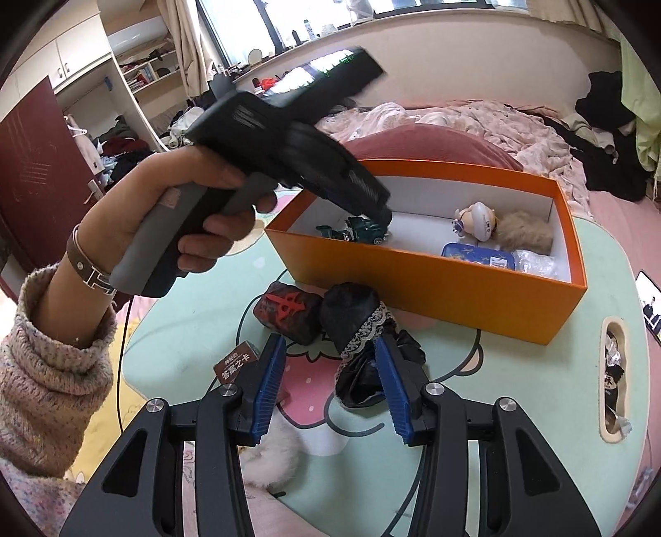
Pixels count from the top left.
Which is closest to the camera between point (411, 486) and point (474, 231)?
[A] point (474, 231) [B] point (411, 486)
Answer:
[B] point (411, 486)
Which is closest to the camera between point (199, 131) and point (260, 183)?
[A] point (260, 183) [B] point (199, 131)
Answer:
[B] point (199, 131)
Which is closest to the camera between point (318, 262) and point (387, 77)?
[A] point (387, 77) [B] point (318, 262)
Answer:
[B] point (318, 262)
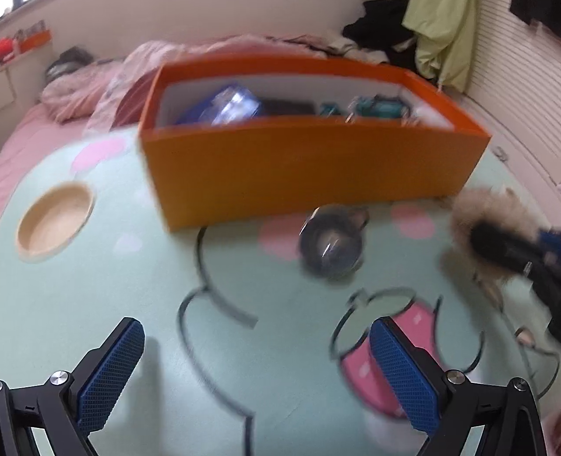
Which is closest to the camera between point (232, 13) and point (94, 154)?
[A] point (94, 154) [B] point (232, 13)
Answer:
[A] point (94, 154)
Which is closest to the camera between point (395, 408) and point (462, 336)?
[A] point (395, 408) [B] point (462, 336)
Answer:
[A] point (395, 408)
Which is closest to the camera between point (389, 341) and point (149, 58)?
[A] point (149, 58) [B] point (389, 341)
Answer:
[B] point (389, 341)
